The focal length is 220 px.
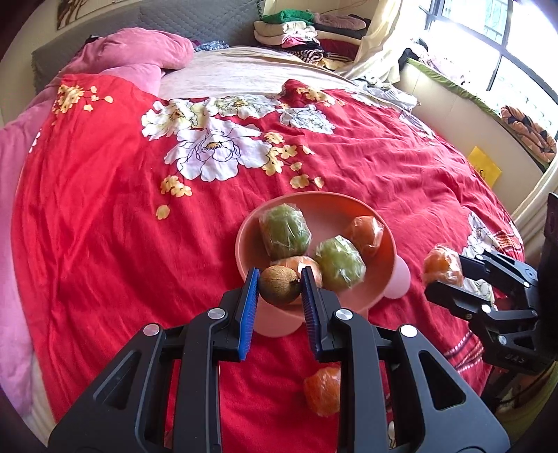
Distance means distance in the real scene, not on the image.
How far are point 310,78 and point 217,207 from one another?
0.708 meters

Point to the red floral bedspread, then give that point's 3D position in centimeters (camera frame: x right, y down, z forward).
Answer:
(105, 227), at (-19.6, 0.5, 18.4)

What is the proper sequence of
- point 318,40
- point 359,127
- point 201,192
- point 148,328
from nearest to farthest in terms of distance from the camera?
point 148,328
point 201,192
point 359,127
point 318,40

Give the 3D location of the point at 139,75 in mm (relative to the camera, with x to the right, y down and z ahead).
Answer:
(-337, -358, 345)

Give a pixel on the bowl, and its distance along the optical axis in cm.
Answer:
(325, 216), 22.6 cm

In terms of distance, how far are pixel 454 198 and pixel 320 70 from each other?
77.4 cm

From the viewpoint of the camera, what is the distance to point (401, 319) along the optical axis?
166mm

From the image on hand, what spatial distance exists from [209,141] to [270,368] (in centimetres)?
28.8

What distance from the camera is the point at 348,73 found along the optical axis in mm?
1250

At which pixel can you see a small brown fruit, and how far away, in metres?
(280,284), 0.109 metres

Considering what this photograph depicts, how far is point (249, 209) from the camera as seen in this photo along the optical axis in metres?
0.225

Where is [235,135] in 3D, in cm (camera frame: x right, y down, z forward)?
(-6.4, -13.2, 30.0)

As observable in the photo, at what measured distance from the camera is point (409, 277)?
178mm

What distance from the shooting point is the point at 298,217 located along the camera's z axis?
191 millimetres

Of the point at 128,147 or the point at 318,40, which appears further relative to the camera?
the point at 318,40

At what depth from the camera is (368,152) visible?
31.2 centimetres

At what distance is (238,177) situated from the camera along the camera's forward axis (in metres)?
0.251

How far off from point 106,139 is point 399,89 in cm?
207.3

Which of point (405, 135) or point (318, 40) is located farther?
point (318, 40)

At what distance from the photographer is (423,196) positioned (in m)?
0.283
